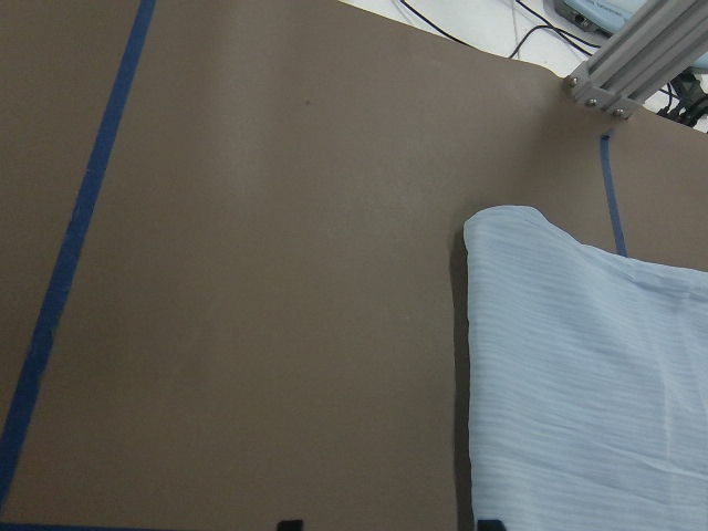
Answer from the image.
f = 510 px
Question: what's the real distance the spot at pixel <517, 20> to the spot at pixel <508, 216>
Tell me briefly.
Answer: About 43.9 cm apart.

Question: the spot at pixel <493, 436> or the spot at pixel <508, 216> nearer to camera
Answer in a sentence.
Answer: The spot at pixel <493, 436> is nearer.

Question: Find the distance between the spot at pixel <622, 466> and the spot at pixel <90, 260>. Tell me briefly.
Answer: Just about 35.5 cm.

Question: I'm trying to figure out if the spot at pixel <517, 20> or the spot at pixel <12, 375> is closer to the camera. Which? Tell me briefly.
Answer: Closer: the spot at pixel <12, 375>

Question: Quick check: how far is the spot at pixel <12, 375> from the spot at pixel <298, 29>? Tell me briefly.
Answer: Estimated: 30.8 cm.

